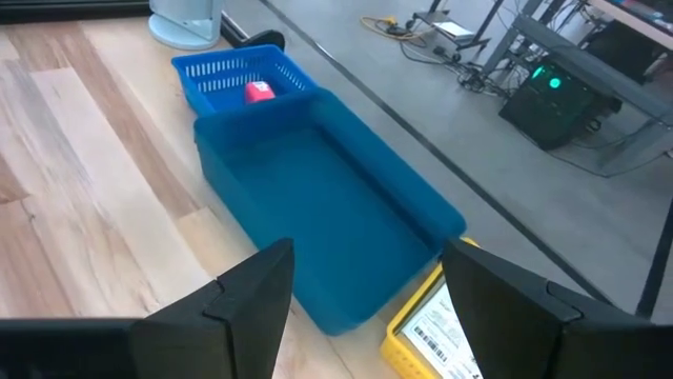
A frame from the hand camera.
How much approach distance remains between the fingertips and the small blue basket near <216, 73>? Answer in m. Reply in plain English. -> Looking down the gripper's axis, the fingertips are behind the small blue basket near <216, 73> by 0.382 m.
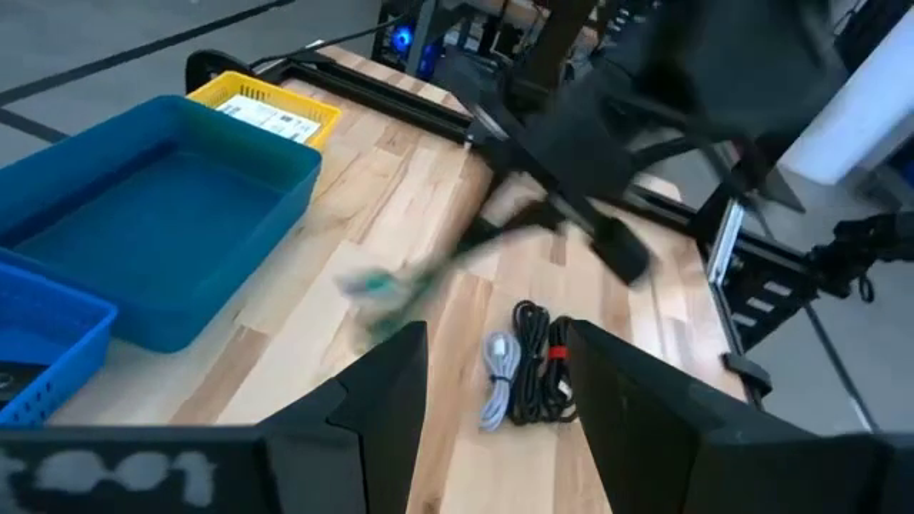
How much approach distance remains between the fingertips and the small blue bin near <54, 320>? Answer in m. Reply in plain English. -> Looking down the gripper's axis, the fingertips are behind the small blue bin near <54, 320> by 0.189 m.
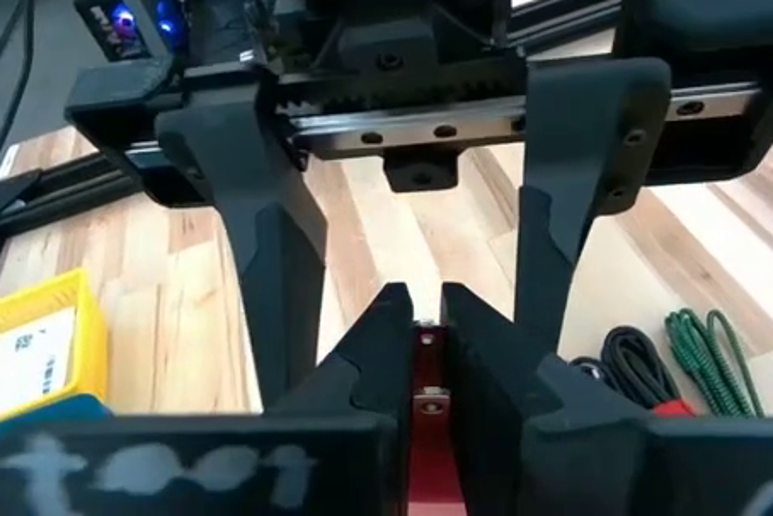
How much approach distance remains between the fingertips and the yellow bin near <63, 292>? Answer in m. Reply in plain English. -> Looking down the gripper's axis, the fingertips are behind the yellow bin near <63, 292> by 0.283 m.
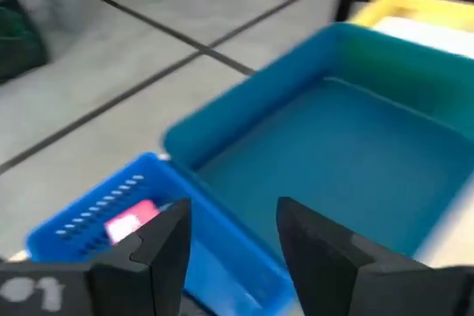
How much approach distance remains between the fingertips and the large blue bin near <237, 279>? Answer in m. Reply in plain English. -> Looking down the gripper's axis, the fingertips are behind the large blue bin near <237, 279> by 0.073 m.
